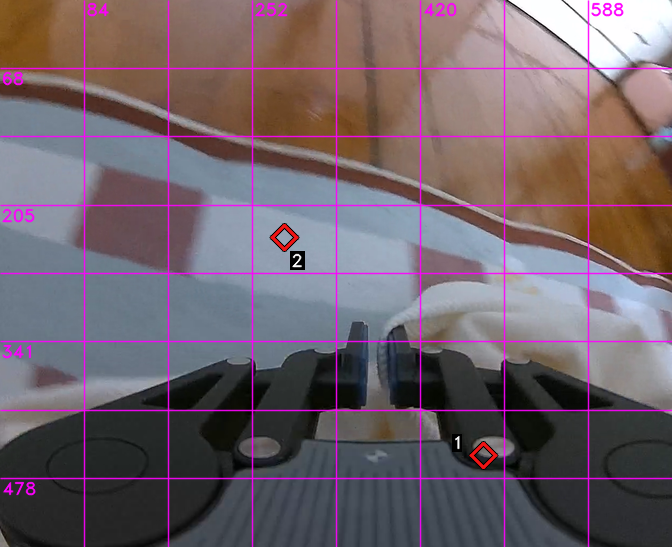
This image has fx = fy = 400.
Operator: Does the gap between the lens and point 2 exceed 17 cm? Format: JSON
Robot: {"result": true}
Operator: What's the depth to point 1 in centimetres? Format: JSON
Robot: {"result_cm": 5.8}
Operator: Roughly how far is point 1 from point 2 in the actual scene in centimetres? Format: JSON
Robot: {"result_cm": 18.7}
